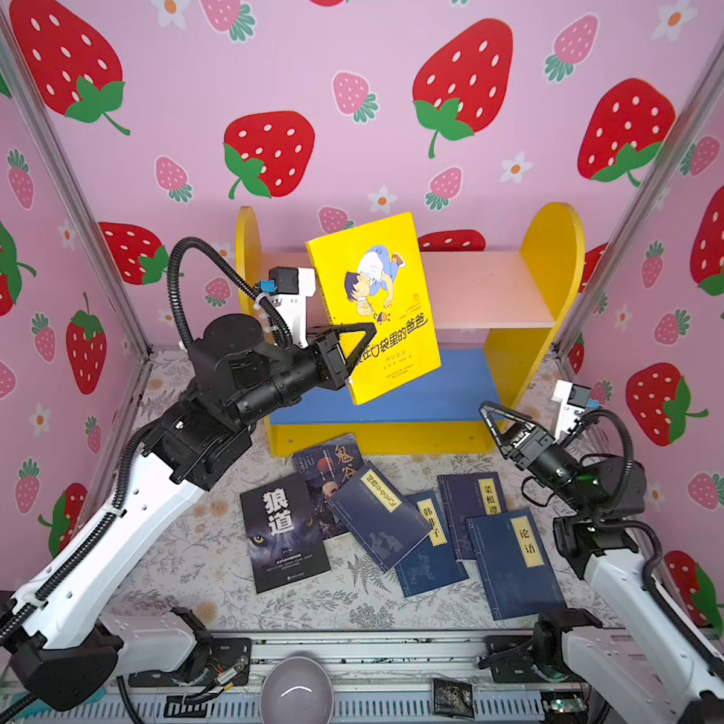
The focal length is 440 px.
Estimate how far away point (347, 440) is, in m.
1.008
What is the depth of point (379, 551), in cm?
86.0
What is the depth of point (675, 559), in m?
0.862
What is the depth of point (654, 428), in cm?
92.4
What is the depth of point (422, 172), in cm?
92.0
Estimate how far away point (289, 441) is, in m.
1.030
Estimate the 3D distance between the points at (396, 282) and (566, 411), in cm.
31.1
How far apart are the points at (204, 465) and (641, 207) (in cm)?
104.1
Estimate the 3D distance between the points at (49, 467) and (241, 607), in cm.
45.7
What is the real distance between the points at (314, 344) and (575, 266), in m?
0.435
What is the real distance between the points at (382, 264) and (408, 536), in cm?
55.7
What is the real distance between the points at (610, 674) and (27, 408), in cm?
101.7
